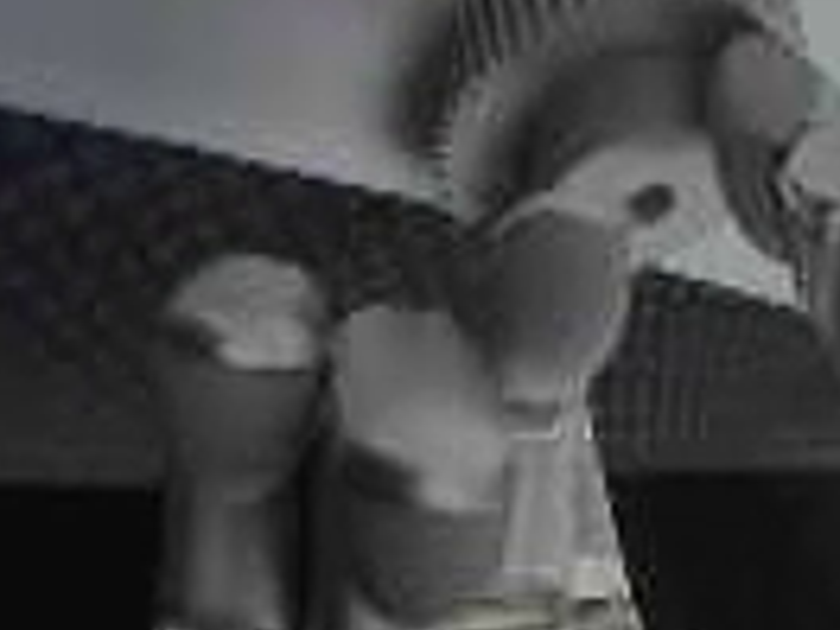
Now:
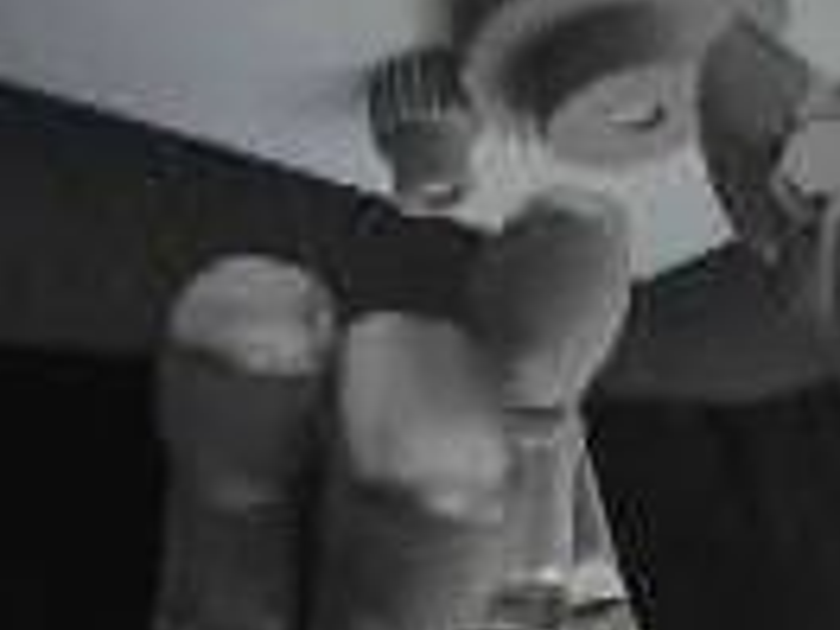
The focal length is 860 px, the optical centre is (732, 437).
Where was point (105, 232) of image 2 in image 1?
[638, 364]
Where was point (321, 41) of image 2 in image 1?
out of view
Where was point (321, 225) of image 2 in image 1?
[789, 341]
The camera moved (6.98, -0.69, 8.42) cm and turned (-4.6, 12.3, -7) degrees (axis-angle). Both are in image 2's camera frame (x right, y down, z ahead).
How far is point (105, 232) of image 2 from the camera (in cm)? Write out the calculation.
In image 1: (638, 364)
Lens distortion: too large to triangulate
Depth ≈ 17.5 cm
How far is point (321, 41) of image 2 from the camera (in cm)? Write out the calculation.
In image 1: out of view, so can't triangulate
Depth ≈ 13.7 cm
